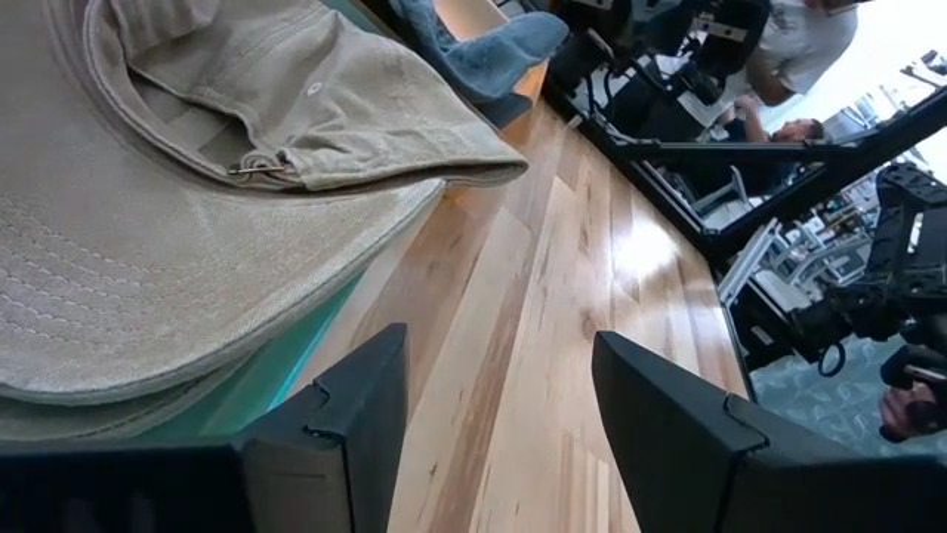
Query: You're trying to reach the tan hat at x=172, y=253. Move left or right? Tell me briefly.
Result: I'm going with left.
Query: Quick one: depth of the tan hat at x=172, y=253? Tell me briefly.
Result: Looks like 144 millimetres.
